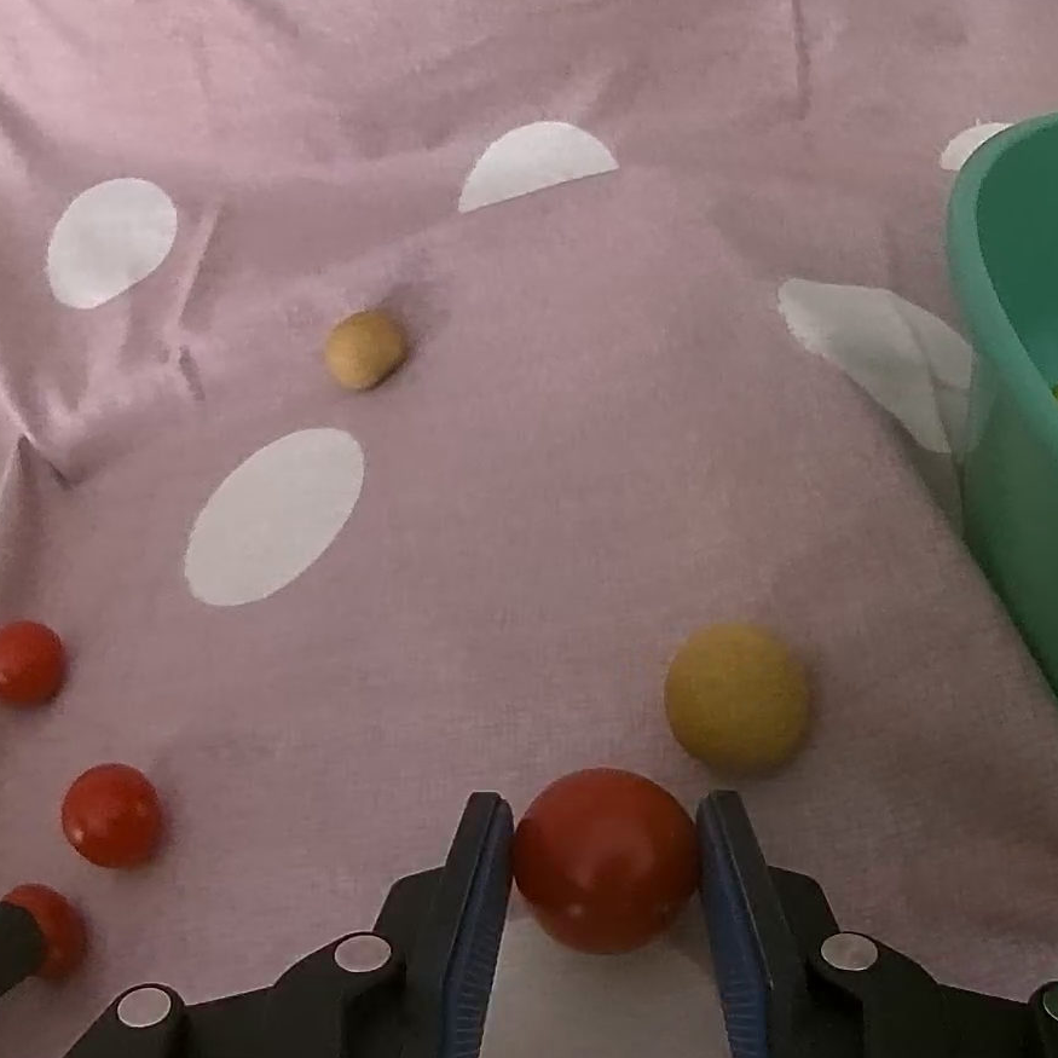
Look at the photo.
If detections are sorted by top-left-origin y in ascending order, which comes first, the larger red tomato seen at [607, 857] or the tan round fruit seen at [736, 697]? the tan round fruit
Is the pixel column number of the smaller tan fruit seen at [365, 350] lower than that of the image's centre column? yes
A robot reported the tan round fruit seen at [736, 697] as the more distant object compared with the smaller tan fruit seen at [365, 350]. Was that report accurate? no
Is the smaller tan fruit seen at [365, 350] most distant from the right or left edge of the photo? right
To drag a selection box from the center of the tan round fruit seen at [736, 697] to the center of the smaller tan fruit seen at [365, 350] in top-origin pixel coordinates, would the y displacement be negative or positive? negative
